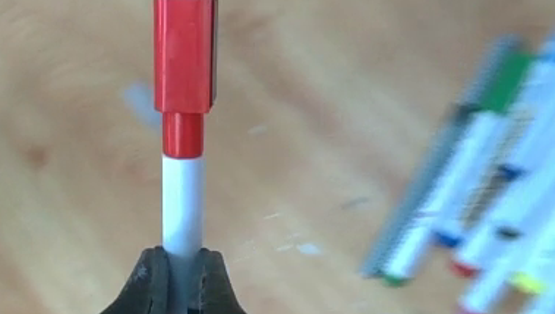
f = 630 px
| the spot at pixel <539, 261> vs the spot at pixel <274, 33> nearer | spot at pixel <539, 261> |
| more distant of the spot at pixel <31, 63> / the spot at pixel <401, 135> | spot at pixel <31, 63> |
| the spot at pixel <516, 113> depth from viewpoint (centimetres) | 29 |
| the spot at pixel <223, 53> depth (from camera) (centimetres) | 36 |
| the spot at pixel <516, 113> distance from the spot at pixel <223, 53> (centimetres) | 16 |
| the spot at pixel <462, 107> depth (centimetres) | 30 |
